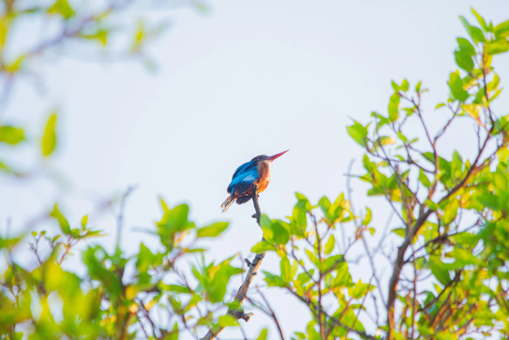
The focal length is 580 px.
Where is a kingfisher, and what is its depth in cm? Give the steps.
Pixel: (250, 180)
Endpoints: (222, 211), (286, 150)
Size in pixels = √((286 - 222)² + (211 - 150)²) = 88 px
True size ≈ 27.2 cm
Distance from the camera = focal length × true size / size in pixels = 580 × 27.2 / 88 = 179.3 cm
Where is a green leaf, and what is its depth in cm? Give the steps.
Pixel: (49, 136)
Endpoints: (46, 156), (53, 112)
Size in pixels = √((53 - 46)² + (156 - 112)²) = 45 px
True size ≈ 5.5 cm
Distance from the camera = focal length × true size / size in pixels = 580 × 5.5 / 45 = 70.9 cm
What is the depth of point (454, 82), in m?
0.972
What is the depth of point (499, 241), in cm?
86.9
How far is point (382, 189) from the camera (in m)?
0.997
